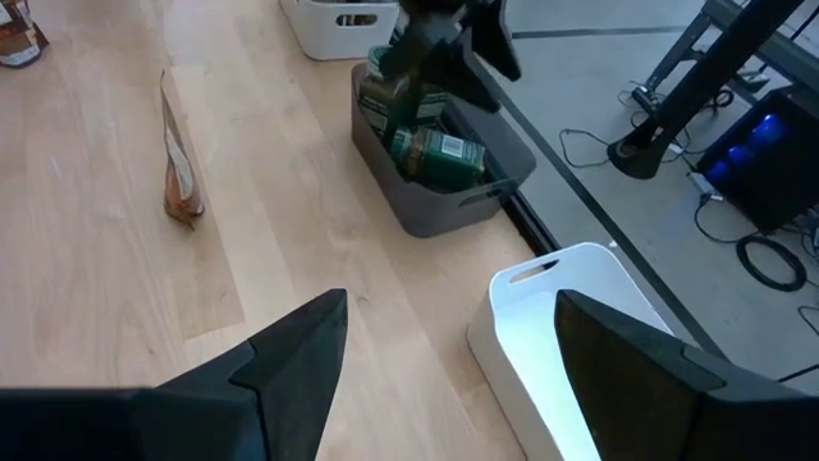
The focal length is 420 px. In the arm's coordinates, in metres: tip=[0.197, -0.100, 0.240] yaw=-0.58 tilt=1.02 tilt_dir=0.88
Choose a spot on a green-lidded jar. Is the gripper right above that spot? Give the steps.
Green-lidded jar: at (437, 158)
Spot straight below the gripper: (365, 457)
Offset right in the picture ≈ 0.054 m
Offset up in the picture ≈ 0.281 m
Picture right, in the arm's axes = (cos(yaw), sin(yaw)) = (cos(-0.58), sin(-0.58)) = (0.836, -0.548)
Picture up, in the arm's axes = (-sin(yaw), cos(yaw)) = (0.548, 0.836)
Move = offset right * picture right + offset up * picture up = 0.054 * (0.836, -0.548) + 0.281 * (0.548, 0.836) = (0.199, 0.205) m
New position = tip + move = (0.197, -0.100) + (0.199, 0.205) = (0.396, 0.105) m
Length of the move = sqrt(0.199^2 + 0.205^2) = 0.286 m
Lined up (within 0.02 m)? 0.286 >= 0.02, so no
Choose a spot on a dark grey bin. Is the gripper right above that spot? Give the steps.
Dark grey bin: at (433, 213)
Spot straight below the gripper: (365, 457)
Offset right in the picture ≈ 0.047 m
Offset up in the picture ≈ 0.207 m
Picture right, in the arm's axes = (cos(yaw), sin(yaw)) = (cos(-0.58), sin(-0.58)) = (0.836, -0.548)
Picture up, in the arm's axes = (-sin(yaw), cos(yaw)) = (0.548, 0.836)
Move = offset right * picture right + offset up * picture up = 0.047 * (0.836, -0.548) + 0.207 * (0.548, 0.836) = (0.153, 0.147) m
New position = tip + move = (0.197, -0.100) + (0.153, 0.147) = (0.350, 0.047) m
Length of the move = sqrt(0.153^2 + 0.147^2) = 0.212 m
Lined up (within 0.02 m)? 0.212 >= 0.02, so no
